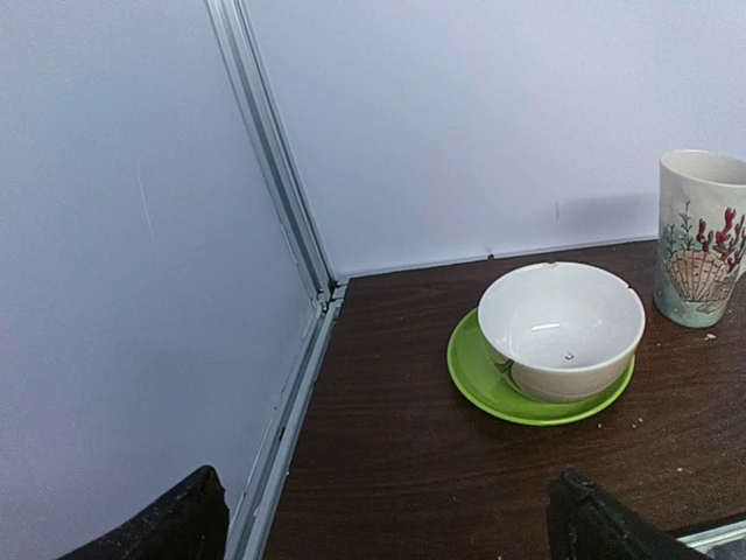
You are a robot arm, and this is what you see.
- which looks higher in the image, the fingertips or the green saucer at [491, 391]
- the green saucer at [491, 391]
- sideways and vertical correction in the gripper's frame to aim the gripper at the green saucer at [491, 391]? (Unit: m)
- right 0.077 m / down 0.092 m
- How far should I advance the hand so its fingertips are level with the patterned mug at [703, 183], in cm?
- 16.0 cm
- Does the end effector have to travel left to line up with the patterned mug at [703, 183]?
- no
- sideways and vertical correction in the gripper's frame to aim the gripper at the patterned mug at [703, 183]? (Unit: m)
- right 0.225 m / up 0.071 m
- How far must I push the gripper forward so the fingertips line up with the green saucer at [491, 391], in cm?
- 15.7 cm
